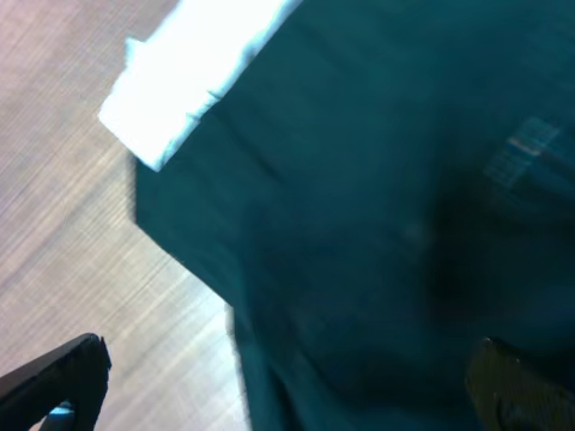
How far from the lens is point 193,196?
21.0cm

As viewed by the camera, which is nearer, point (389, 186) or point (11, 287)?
point (389, 186)

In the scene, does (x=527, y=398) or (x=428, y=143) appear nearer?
(x=527, y=398)

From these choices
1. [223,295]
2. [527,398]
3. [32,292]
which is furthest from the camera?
[32,292]

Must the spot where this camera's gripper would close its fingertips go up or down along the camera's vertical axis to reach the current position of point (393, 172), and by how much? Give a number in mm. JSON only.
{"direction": "up", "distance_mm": 56}

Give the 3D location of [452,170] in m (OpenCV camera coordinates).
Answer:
(0.080, -0.022, 0.187)

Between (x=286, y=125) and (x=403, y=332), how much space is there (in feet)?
0.390

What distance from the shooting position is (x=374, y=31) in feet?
0.620

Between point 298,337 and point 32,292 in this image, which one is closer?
point 298,337

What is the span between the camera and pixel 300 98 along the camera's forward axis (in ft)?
0.643

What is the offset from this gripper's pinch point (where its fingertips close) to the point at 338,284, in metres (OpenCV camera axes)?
(0.026, 0.001, 0.104)

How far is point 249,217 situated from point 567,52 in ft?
0.552

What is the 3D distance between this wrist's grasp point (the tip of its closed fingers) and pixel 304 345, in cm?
11.3

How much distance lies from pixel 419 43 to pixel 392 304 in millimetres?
128

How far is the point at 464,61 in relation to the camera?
18.4 centimetres

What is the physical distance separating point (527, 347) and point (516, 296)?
0.079ft

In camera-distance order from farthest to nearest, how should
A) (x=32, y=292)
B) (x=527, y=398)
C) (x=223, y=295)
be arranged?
1. (x=32, y=292)
2. (x=223, y=295)
3. (x=527, y=398)

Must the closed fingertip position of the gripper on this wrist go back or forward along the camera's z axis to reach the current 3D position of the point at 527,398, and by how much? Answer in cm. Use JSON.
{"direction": "back", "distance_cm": 2.2}

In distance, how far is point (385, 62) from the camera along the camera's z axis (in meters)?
0.190

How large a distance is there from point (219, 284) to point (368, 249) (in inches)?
3.27

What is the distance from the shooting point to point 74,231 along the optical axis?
241 mm

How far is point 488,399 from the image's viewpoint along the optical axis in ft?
0.286

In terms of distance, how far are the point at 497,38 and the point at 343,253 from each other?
0.125 meters

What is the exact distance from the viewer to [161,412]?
0.227m

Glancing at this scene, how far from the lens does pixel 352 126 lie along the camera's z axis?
0.194 meters

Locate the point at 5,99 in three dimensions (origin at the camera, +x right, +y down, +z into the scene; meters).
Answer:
(-0.186, -0.076, 0.254)

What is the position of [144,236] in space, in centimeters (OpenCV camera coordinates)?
(-8.4, 1.2, 22.9)
